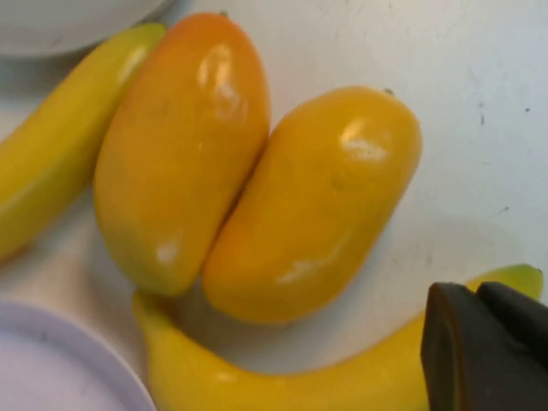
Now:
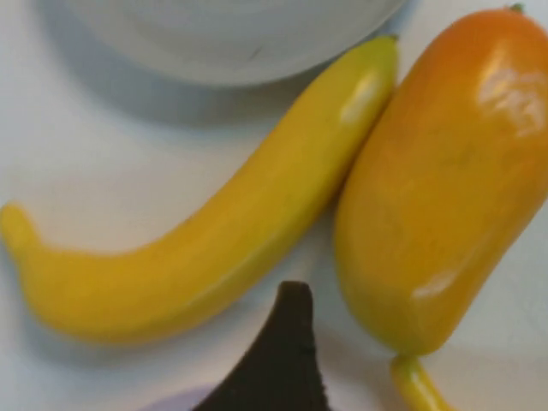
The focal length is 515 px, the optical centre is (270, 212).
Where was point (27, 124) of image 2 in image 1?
out of view
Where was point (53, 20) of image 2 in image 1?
out of view
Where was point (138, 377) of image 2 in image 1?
out of view
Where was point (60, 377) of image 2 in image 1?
out of view
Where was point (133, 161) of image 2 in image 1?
out of view
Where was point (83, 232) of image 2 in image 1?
out of view
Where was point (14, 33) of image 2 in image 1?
out of view
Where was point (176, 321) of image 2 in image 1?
out of view
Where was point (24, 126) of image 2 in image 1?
out of view
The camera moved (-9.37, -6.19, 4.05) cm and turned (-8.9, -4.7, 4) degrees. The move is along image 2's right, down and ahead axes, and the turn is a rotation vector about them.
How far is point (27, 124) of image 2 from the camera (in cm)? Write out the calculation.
Same point in image 1: out of view, so can't triangulate
Depth by eye ≈ 24.2 cm
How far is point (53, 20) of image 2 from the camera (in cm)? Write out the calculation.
Same point in image 1: out of view, so can't triangulate
Depth by eye ≈ 23.8 cm
